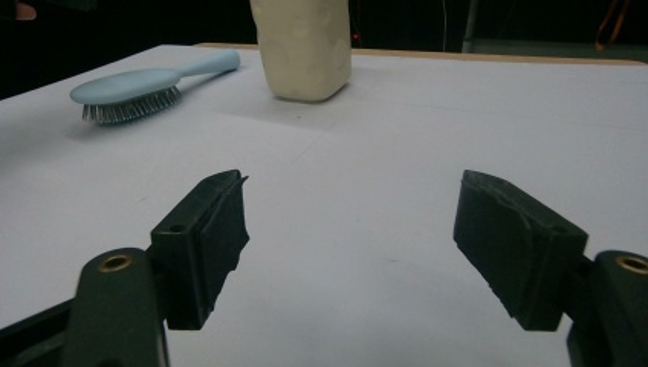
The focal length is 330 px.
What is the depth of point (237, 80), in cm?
45.0
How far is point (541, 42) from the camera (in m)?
1.360
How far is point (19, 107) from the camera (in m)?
0.450
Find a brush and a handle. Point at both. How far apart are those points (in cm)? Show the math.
Brush: at (123, 97), depth ~ 34.2 cm
Handle: at (223, 61), depth ~ 46.8 cm
Gap in the image plane ~ 10.6 cm
Depth gap = 46.8 - 34.2 = 12.6 cm
Distance = sqrt(gap in the image plane**2 + depth gap**2) = sqrt(10.6**2 + 12.6**2) = 16.5 cm
